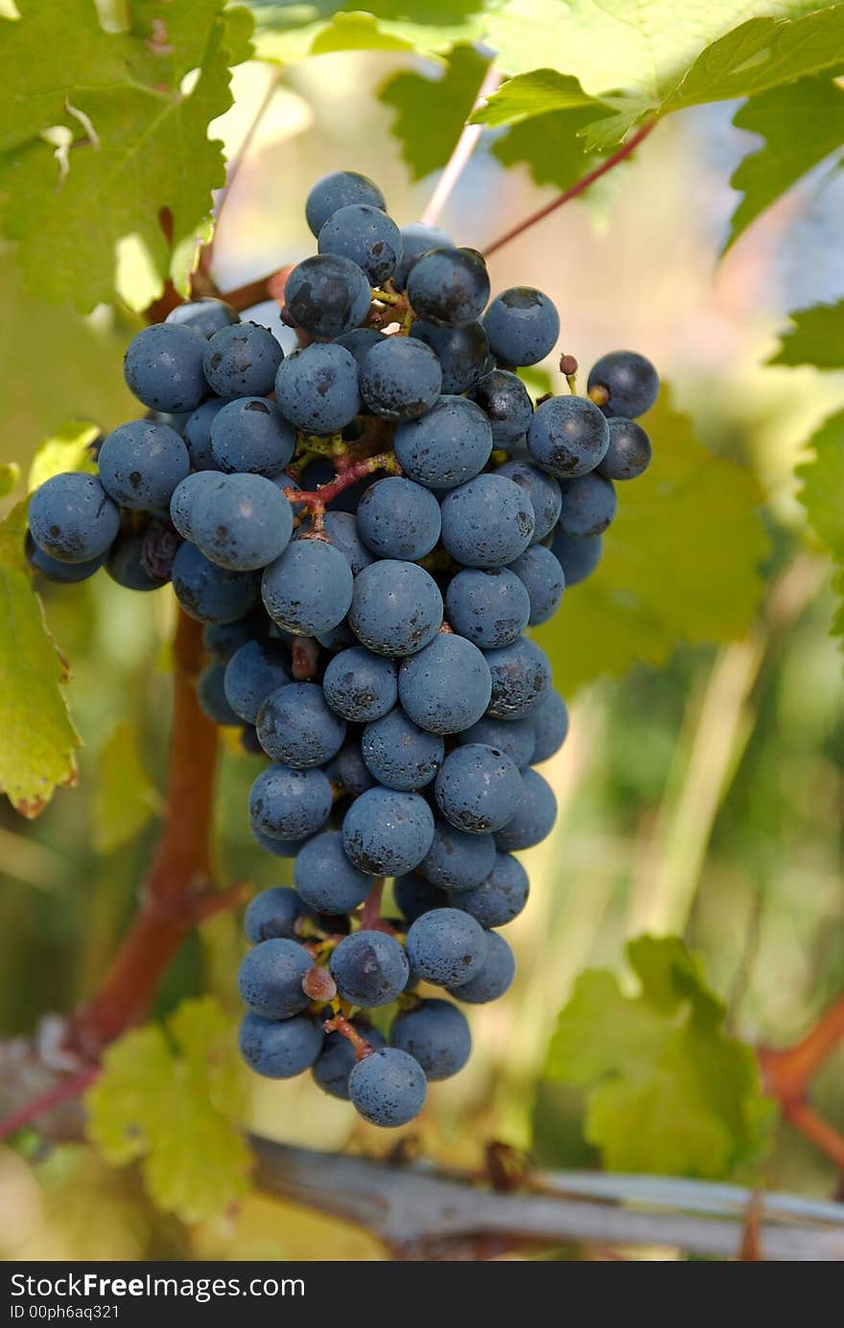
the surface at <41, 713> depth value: 23 cm
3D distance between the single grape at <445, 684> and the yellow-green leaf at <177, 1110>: 12 cm
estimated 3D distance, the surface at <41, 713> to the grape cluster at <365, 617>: 6 cm
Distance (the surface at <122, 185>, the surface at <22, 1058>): 16 cm
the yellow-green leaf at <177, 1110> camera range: 28 cm
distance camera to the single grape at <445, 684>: 19 cm
